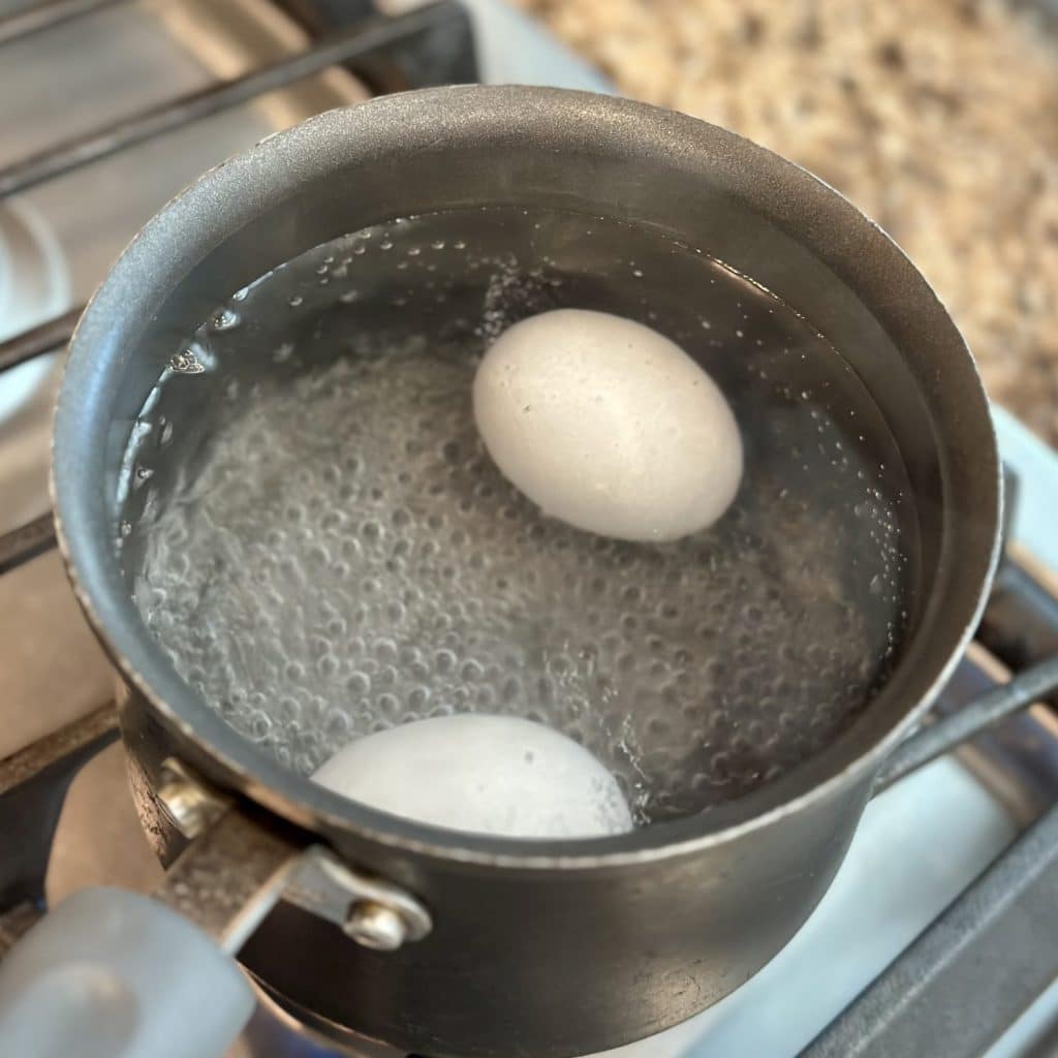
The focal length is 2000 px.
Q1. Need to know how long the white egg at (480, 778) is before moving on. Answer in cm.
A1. 5.3 centimeters

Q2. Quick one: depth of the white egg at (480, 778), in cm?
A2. 35.7 centimeters

